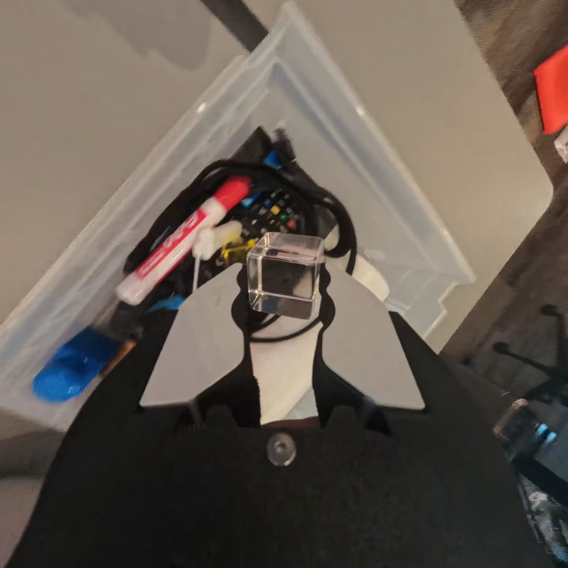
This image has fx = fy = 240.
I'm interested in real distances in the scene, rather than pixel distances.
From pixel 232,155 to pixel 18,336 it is 17.9 centimetres.
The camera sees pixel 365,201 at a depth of 19.4 centimetres.
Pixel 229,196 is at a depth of 16.8 centimetres.
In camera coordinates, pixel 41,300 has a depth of 11.7 centimetres.
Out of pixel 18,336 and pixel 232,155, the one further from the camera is pixel 232,155.
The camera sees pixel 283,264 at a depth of 12.6 centimetres.
